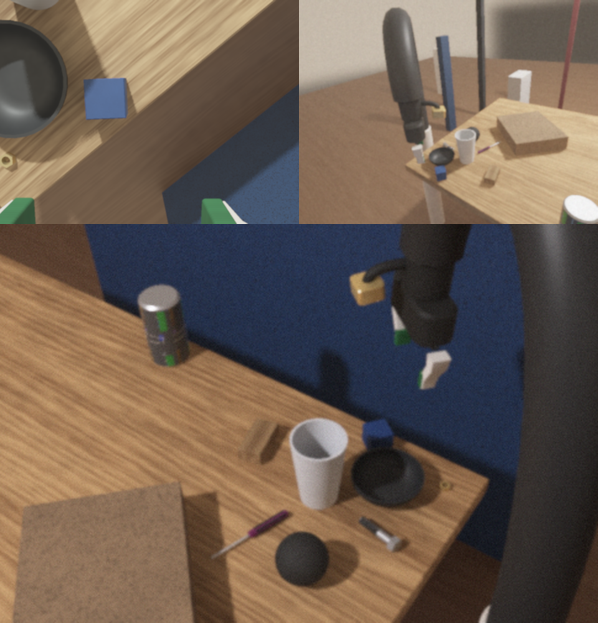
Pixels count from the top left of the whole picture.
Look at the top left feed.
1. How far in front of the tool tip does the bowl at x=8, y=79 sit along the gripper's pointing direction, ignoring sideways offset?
13 centimetres
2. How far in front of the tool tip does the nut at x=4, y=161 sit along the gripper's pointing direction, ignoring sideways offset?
13 centimetres
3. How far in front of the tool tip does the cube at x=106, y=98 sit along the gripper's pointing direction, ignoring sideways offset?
10 centimetres
